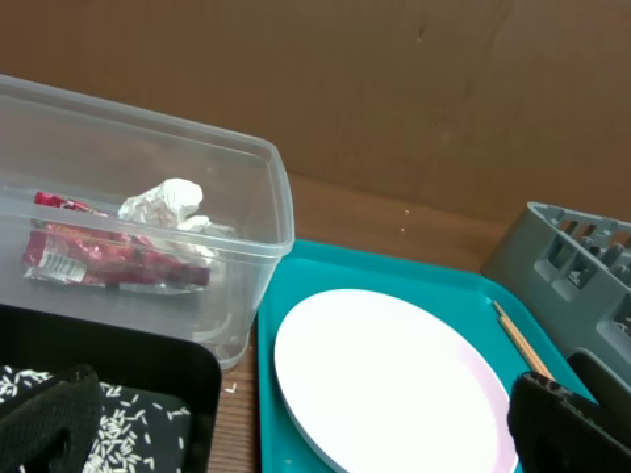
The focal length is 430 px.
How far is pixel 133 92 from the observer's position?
0.542 meters

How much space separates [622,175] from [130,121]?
746 mm

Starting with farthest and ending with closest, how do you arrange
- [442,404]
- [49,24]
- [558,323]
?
[49,24] → [558,323] → [442,404]

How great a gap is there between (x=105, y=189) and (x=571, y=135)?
2.132 feet

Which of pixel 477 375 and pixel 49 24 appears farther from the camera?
pixel 49 24

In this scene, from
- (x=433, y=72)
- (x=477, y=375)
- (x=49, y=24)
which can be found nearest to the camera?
(x=477, y=375)

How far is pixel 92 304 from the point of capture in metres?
0.251

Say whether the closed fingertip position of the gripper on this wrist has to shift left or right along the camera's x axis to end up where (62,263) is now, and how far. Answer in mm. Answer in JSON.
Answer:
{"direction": "left", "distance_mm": 138}

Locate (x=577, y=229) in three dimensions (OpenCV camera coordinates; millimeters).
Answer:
(344, -10, 562)

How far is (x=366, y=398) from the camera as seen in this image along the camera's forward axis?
0.305 m

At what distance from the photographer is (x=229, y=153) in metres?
0.390

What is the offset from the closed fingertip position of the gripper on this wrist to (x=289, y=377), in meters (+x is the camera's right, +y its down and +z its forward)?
(-0.015, 0.062, 0.193)

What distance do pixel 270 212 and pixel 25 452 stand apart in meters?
0.261

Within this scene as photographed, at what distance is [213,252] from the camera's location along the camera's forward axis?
24.2 cm

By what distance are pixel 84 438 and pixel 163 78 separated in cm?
53.1

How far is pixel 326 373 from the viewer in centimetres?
31.3

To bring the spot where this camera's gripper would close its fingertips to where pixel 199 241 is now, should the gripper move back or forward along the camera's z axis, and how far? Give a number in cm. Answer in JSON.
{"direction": "forward", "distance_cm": 14.2}

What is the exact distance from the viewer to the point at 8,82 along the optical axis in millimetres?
342

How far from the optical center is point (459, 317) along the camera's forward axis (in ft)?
1.454

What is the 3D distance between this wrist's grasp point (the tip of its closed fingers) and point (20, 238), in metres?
0.203

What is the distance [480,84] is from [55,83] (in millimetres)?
557

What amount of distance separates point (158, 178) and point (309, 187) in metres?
0.253

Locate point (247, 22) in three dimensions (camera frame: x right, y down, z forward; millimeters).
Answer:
(-82, -259, 515)

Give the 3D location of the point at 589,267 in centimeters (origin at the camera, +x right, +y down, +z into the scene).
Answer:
(27.4, 3.1, 42.9)

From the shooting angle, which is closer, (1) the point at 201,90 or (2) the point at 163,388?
(2) the point at 163,388

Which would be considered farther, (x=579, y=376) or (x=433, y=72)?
(x=433, y=72)

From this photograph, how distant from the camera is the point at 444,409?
31.2 centimetres
